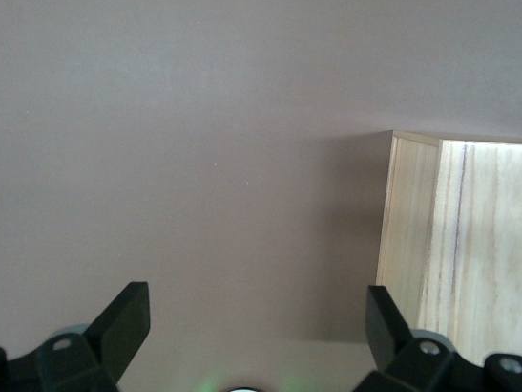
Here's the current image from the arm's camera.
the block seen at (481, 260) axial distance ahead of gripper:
28.8 cm
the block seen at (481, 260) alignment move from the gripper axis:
25.9 cm to the right, 8.0 cm down
